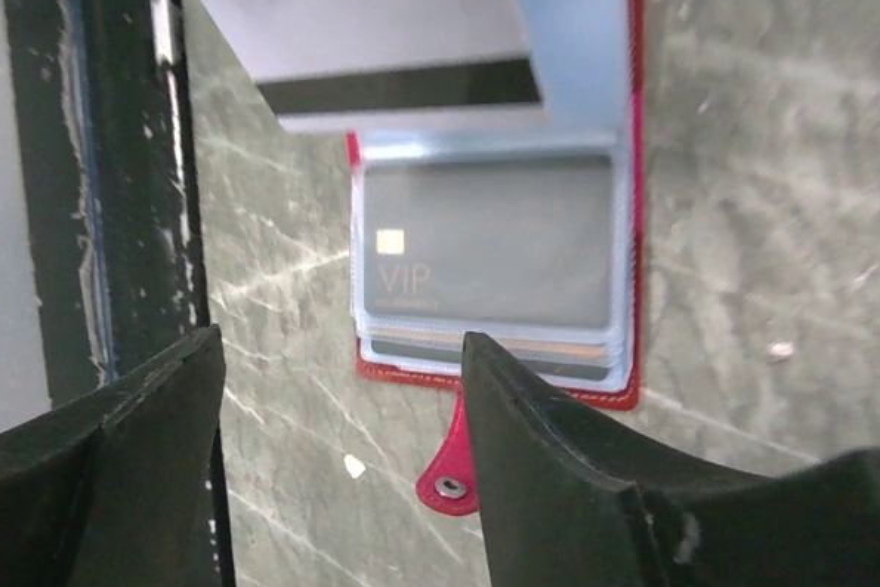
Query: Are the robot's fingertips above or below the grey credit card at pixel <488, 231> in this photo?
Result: Below
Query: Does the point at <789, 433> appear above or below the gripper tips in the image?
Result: Below
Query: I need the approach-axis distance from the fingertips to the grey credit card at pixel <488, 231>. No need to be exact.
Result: 0.06 meters
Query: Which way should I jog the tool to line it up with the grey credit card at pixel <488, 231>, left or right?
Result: Right
